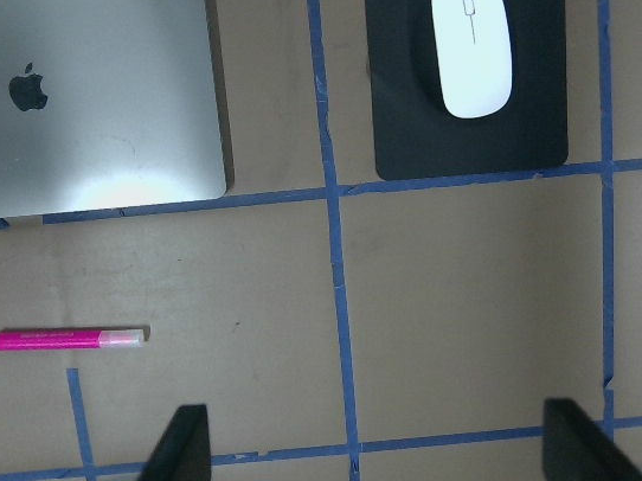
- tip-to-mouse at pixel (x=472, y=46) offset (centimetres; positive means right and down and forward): (9.8, -16.0, 29.6)
